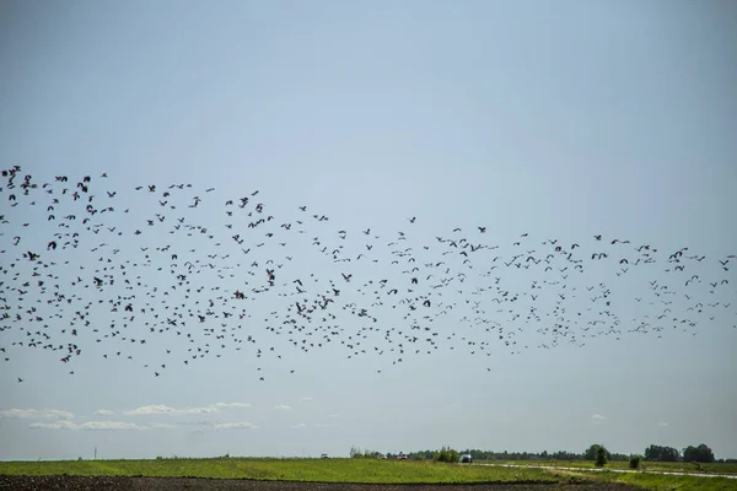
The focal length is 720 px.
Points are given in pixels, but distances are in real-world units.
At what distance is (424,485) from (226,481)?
64.5 ft

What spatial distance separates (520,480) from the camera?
259ft

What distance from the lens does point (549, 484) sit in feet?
243

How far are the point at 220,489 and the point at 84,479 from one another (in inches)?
587

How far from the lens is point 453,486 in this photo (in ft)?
232

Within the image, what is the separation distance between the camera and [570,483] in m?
76.8

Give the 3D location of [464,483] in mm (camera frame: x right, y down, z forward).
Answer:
(10101, 24899, 75688)

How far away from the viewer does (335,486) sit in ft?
224

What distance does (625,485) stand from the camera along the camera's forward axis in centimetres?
7112

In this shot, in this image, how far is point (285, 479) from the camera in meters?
77.2

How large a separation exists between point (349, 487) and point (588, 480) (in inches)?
1144

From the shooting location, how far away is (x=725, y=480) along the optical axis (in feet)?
205

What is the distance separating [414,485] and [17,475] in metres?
39.1

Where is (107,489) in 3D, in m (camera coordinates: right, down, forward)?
(-20.57, 19.21, 56.94)

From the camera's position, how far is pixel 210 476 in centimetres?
7656

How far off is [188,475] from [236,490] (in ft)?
73.3

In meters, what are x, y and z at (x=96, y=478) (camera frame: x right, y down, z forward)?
(-25.25, 21.61, 67.06)
